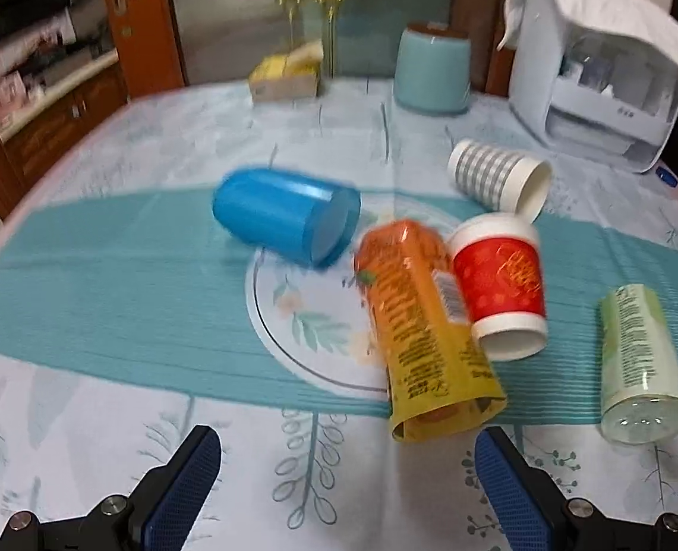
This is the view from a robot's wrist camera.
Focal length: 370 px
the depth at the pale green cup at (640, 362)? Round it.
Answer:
Roughly 0.16 meters from the viewpoint.
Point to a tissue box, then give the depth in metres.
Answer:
(286, 77), 0.50 meters
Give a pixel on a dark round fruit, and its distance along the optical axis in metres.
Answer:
There isn't a dark round fruit in this view.
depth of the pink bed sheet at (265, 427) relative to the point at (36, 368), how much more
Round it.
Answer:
I can't tell, because I don't see any pink bed sheet.
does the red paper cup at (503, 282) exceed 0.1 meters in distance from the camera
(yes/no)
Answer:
Yes.
